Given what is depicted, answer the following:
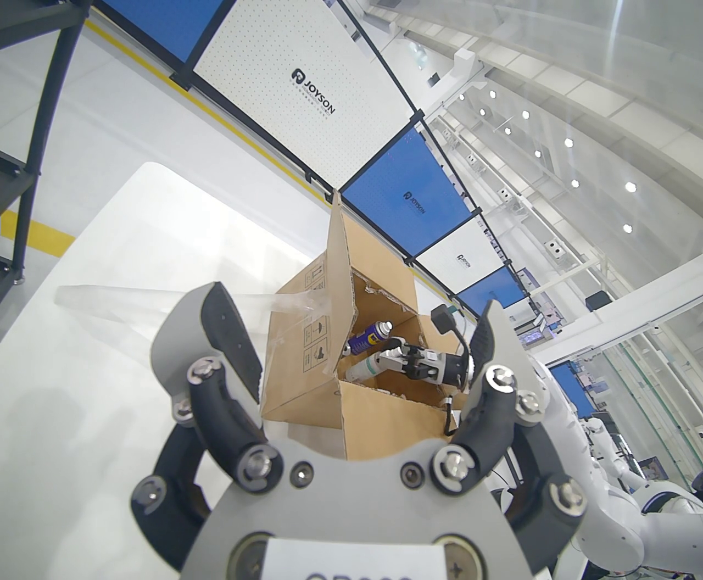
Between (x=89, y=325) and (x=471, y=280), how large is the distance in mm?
4525

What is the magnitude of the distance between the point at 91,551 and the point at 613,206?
719.0 centimetres

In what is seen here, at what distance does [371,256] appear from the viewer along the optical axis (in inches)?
22.96

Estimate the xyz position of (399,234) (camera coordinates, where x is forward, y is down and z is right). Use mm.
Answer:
(3322, -714, 560)

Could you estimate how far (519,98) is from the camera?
527.7 cm

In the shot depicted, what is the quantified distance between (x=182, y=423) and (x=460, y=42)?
25.930 ft

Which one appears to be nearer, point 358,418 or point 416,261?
point 358,418

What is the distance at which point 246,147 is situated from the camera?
2.08 metres

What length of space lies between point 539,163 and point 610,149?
61.74 inches

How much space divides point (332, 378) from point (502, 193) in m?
6.90

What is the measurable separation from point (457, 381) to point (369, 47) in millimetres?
2400

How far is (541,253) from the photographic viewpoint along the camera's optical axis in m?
5.61

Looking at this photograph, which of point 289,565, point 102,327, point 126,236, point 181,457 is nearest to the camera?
point 289,565

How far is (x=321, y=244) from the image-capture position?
85.46 inches

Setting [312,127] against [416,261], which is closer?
[312,127]

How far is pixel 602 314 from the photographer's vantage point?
4.60 meters

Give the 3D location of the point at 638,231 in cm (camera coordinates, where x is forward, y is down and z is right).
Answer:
(451.1, -111.1, 530.2)

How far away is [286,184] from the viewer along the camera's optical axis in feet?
7.36

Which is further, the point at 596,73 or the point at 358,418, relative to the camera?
the point at 596,73

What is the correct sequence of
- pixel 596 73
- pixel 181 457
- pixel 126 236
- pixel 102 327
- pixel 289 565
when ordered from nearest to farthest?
pixel 289 565 → pixel 181 457 → pixel 102 327 → pixel 126 236 → pixel 596 73

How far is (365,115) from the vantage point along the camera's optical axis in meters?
2.24

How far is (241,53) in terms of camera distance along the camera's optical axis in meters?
1.78

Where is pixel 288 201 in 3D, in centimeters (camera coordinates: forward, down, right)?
(212.3, -72.9, -54.7)
